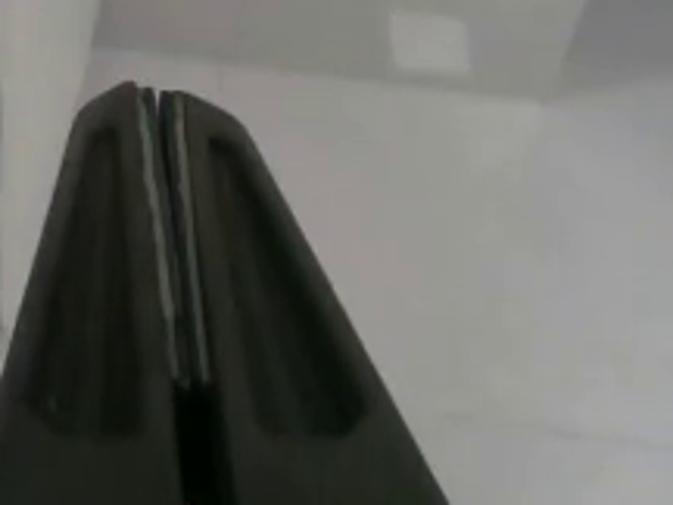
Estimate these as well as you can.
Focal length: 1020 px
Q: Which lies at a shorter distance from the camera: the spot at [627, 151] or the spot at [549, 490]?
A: The spot at [549, 490].
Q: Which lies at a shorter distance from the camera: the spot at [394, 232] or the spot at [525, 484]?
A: The spot at [525, 484].
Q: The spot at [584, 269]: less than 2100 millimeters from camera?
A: Yes.
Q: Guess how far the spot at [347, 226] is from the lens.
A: 1163 millimeters.
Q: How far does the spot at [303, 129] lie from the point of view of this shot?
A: 1268 millimeters.
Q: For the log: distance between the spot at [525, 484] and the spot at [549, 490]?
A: 21 millimeters.
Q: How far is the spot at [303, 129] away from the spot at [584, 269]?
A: 348 millimeters.
